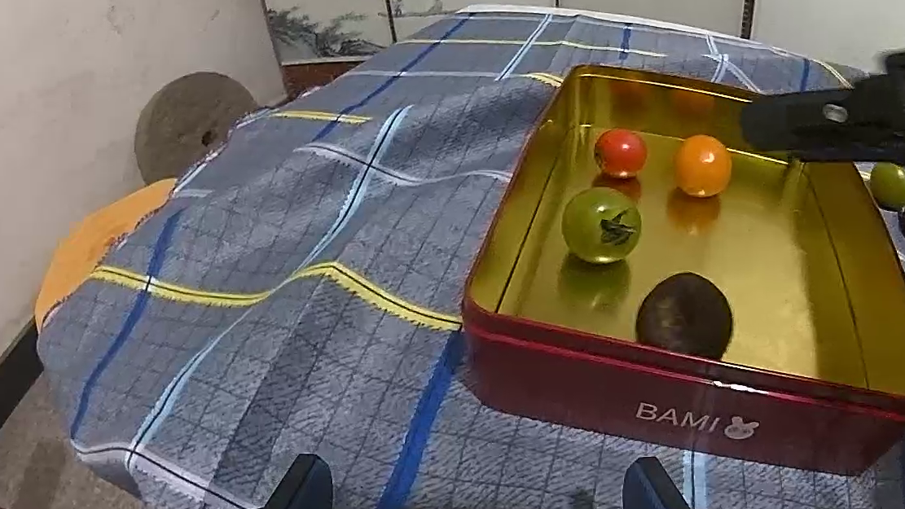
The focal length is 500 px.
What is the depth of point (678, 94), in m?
0.285
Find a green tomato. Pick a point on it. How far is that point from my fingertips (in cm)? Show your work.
Where the fingertips would meet: at (473, 459), depth ≈ 13.1 cm
Green tomato: at (602, 225), depth ≈ 21.2 cm
Forward = object depth - fingertip depth = 21.2 - 13.1 = 8.1 cm
Right of the fingertips ≈ 5.6 cm
Down from the fingertips ≈ -8.0 cm
Total distance = √(forward² + right² + down²) = √(8.1² + 5.6² + (-8.0)²) = 12.7 cm
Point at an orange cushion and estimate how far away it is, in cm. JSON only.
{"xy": [99, 243], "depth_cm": 60.6}
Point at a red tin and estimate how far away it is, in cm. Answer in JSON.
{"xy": [686, 414], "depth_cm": 15.3}
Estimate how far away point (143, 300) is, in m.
0.248
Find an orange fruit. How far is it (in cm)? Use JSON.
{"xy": [702, 166], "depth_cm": 24.9}
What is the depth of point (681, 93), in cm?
28.4
